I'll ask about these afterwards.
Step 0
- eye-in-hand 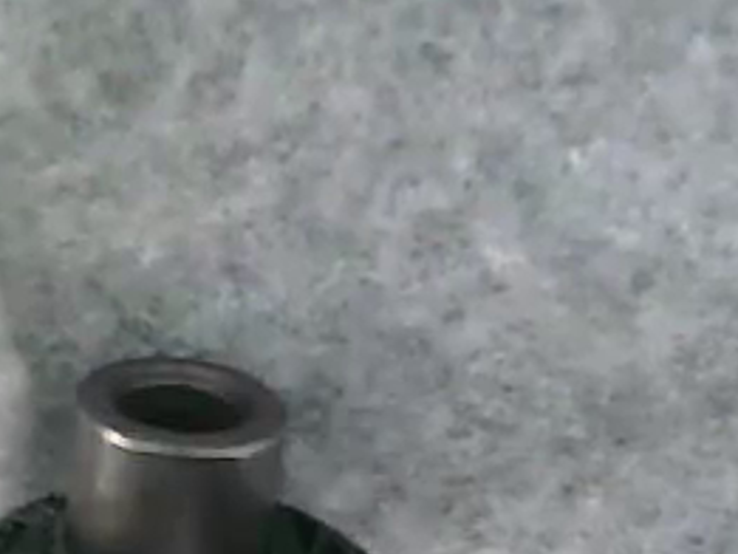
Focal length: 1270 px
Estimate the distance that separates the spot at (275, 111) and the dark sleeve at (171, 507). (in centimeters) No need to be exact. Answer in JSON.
{"estimate_cm": 4}
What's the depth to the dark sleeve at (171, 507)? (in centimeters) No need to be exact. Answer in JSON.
{"estimate_cm": 11}
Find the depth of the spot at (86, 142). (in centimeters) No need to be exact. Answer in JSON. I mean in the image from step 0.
{"estimate_cm": 12}
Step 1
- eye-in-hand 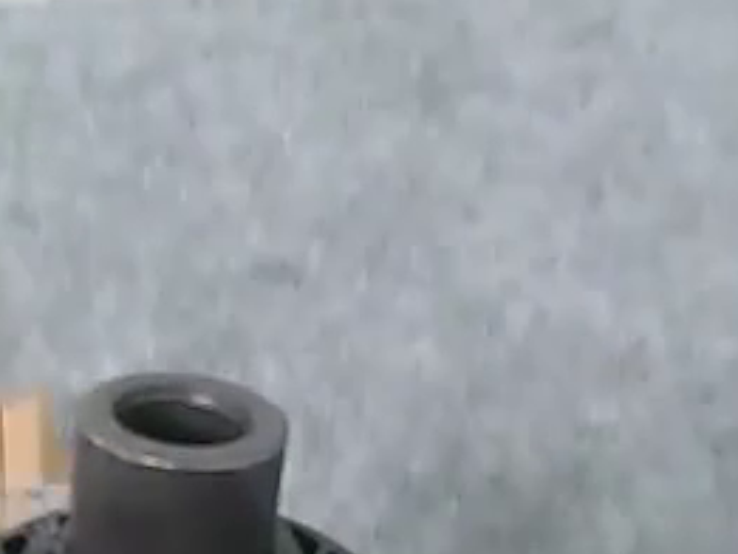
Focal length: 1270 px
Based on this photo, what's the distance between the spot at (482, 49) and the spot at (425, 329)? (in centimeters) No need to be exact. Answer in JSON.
{"estimate_cm": 11}
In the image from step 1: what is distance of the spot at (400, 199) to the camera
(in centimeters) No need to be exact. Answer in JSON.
{"estimate_cm": 38}
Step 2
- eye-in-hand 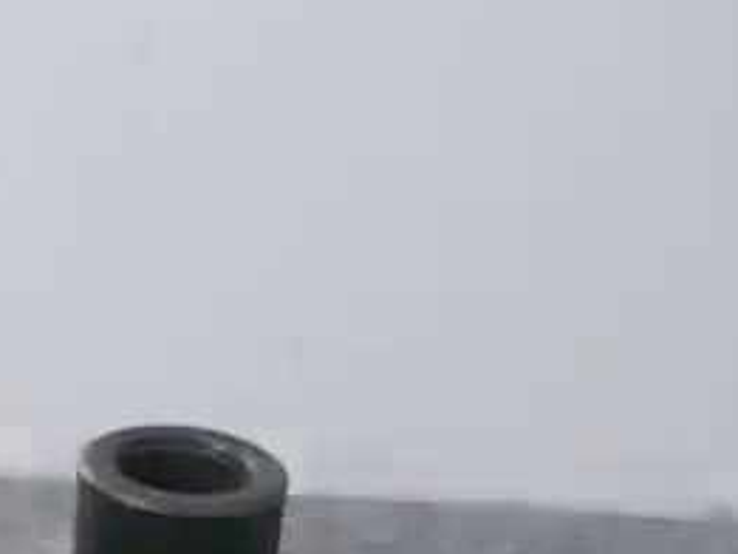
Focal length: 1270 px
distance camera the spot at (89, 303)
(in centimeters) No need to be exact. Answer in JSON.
{"estimate_cm": 50}
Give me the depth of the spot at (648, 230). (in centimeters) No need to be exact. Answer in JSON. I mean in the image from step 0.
{"estimate_cm": 12}
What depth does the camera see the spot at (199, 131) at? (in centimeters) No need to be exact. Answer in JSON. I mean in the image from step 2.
{"estimate_cm": 47}
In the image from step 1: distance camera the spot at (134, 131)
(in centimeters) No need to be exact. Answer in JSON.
{"estimate_cm": 39}
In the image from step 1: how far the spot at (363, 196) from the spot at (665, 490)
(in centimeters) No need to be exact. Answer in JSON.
{"estimate_cm": 12}
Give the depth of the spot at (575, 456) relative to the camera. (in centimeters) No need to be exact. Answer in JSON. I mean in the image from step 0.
{"estimate_cm": 13}
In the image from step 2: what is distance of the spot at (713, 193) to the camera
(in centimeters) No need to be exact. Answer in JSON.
{"estimate_cm": 44}
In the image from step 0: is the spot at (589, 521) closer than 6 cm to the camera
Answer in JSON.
{"estimate": false}
